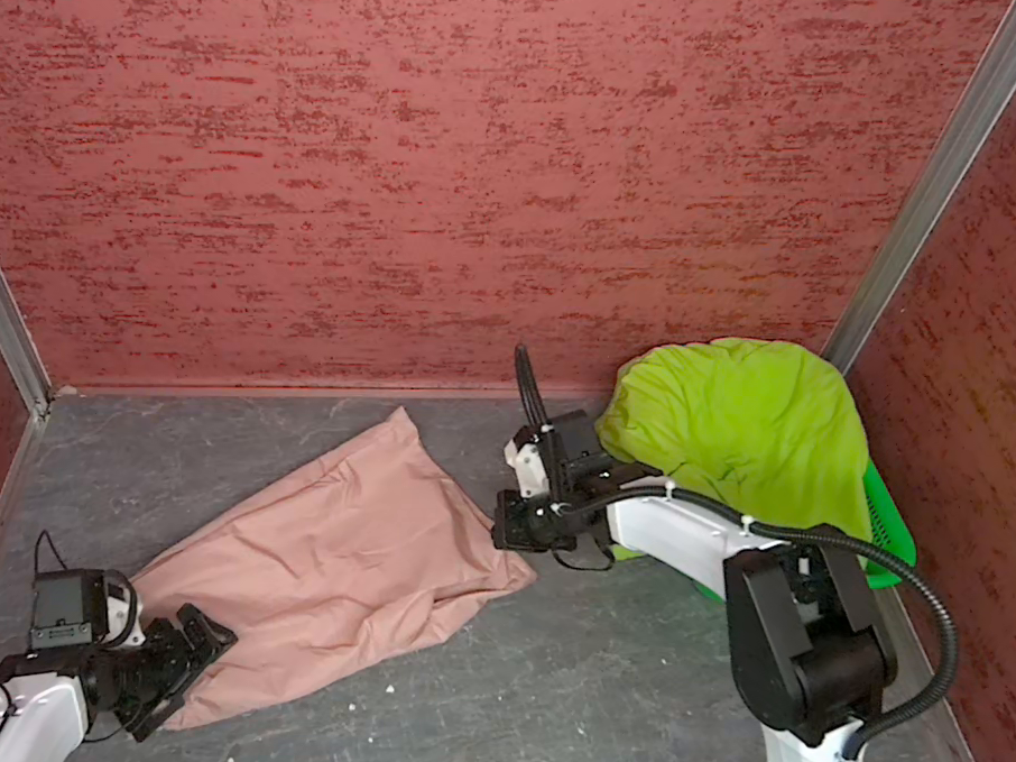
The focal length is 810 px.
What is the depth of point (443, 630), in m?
0.971
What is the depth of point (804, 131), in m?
0.948
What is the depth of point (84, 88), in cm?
90.8
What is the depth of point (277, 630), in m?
0.949
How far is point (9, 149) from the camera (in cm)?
96.9
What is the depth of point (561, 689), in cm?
94.3
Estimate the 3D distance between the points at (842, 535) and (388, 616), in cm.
49.1
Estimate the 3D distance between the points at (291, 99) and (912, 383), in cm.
85.5
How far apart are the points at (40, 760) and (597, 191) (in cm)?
85.8
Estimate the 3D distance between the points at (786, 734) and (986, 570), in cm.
52.9
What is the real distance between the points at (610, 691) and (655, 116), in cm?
66.0
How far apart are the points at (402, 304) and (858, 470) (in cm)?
62.5
